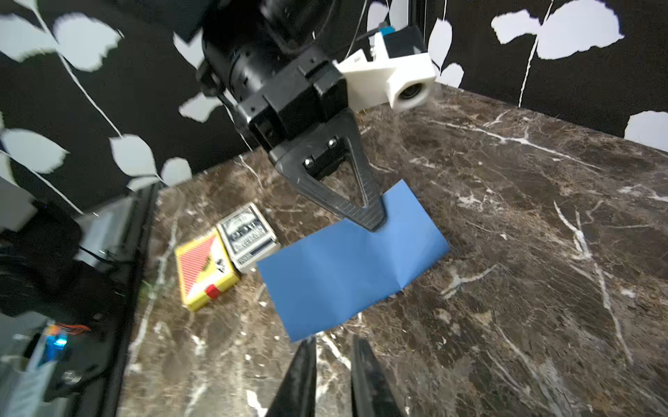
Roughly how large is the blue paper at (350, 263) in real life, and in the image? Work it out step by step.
Real span: about 11.4 cm
Edges: (275, 306), (430, 218)
Span in pixels = sqrt((430 - 275)^2 + (306 - 218)^2) = 178 px
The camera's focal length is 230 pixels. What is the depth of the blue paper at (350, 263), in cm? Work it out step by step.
Distance = focal length * real span / span in pixels = 230 * 11.4 / 178 = 14.7 cm
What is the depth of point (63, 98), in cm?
42.5
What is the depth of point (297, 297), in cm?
14.6
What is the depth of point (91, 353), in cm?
27.8
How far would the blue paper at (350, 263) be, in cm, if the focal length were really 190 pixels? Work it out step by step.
Distance = focal length * real span / span in pixels = 190 * 11.4 / 178 = 12.2 cm
